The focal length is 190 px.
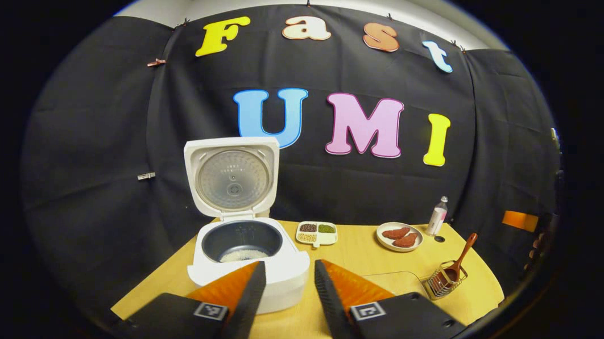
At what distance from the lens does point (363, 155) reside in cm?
74.7

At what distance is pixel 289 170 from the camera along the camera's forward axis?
0.773 meters

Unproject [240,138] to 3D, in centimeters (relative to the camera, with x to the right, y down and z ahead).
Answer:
(-14.7, -8.6, 41.4)

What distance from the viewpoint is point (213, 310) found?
0.057 meters

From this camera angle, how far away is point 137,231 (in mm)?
583

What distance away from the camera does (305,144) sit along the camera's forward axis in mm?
756

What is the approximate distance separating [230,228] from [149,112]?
82.3 cm

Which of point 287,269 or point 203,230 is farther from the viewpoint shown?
point 203,230

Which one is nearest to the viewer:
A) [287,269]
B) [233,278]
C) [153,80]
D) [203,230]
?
[233,278]

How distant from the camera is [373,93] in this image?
698 millimetres

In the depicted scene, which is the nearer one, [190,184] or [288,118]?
[190,184]

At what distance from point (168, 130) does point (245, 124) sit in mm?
434

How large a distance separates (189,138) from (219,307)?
894 mm

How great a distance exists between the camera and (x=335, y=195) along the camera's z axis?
78.0 centimetres

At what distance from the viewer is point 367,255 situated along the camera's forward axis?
0.519 m

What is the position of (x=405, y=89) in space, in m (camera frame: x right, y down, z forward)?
(0.498, -0.437, 0.683)

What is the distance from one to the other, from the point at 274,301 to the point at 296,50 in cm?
100.8

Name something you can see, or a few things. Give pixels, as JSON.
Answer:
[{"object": "white rice cooker", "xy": [246, 256]}]
